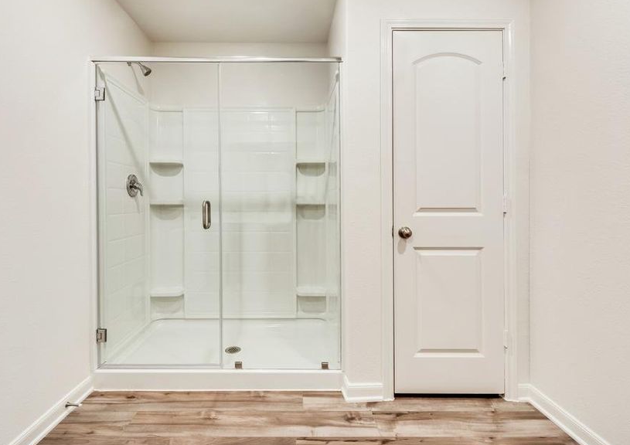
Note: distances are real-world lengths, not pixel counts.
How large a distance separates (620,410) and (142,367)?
2379 mm

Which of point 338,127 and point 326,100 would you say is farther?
point 326,100

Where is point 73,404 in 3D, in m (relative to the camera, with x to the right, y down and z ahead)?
(-1.27, 0.96, 1.89)

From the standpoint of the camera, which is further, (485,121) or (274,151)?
(274,151)

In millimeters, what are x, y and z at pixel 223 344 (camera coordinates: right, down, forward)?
(-626, 841, 2467)

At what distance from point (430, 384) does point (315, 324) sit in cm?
95

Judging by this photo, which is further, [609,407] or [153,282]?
[153,282]

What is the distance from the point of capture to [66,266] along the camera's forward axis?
1913 millimetres

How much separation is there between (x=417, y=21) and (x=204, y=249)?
2033 mm

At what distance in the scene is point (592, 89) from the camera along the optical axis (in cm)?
162

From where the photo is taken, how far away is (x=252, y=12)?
106 inches

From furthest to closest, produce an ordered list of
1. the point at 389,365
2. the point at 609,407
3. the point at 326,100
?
the point at 326,100 > the point at 389,365 > the point at 609,407

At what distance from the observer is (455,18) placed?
79.6 inches

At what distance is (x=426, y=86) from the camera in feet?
6.66

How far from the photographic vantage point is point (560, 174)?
5.97 ft

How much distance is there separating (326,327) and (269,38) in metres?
2.46

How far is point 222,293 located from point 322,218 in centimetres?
90

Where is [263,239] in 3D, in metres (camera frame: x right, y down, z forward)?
(-0.42, 0.13, 2.90)

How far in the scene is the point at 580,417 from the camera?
1.69 m

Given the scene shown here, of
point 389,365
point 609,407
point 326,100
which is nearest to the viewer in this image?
point 609,407

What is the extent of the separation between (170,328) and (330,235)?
56.0 inches

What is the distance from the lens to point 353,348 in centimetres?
202

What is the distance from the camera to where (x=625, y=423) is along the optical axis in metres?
1.45
